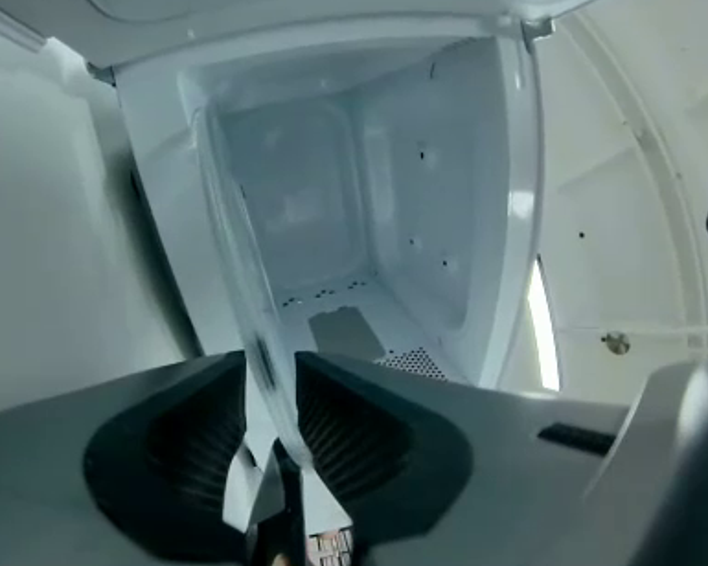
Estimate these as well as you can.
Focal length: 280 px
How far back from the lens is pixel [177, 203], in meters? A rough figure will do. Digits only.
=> 0.10
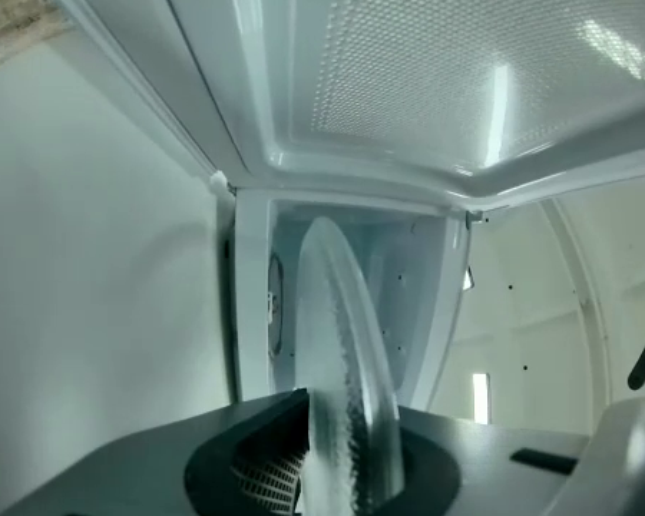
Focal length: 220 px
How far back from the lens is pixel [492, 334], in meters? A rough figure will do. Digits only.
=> 2.46
